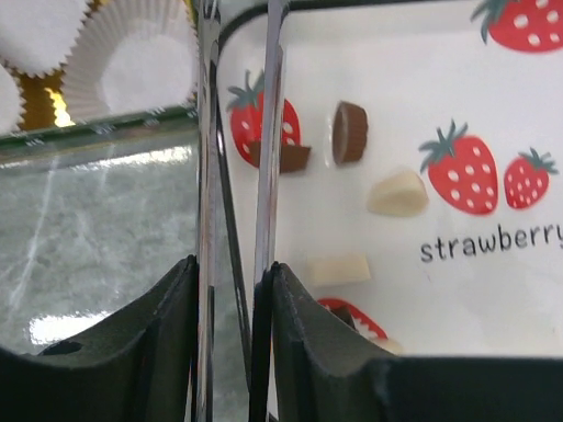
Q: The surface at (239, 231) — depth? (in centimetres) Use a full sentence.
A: Relative to the camera, the surface at (239, 231) sits at a depth of 25.6 cm.
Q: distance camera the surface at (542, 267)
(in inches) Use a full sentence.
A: From where the picture was taken, the surface at (542, 267) is about 11.8 in away.
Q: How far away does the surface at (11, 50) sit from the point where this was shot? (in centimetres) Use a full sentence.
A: From the lens, the surface at (11, 50) is about 22.4 cm away.
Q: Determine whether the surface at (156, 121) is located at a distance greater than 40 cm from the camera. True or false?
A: False.
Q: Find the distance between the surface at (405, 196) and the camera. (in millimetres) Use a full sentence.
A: The surface at (405, 196) sits 267 mm from the camera.
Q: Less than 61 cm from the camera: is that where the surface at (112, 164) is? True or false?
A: True.
